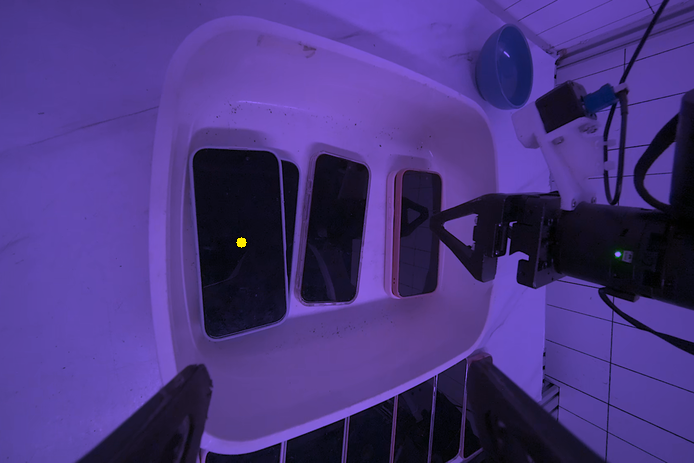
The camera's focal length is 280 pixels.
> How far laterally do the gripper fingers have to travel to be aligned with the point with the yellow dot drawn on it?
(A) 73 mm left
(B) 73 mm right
A
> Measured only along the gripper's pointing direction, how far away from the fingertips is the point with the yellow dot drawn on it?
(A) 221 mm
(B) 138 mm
B
